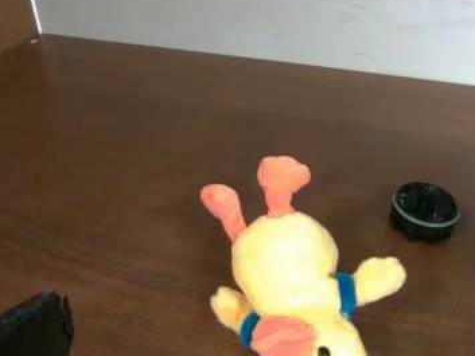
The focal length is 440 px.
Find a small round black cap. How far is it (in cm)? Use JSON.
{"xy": [423, 215], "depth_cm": 35.2}
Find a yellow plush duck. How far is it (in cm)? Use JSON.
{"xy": [288, 316], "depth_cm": 22.7}
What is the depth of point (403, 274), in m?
0.260
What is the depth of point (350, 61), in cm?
61.4
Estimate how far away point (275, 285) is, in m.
0.245
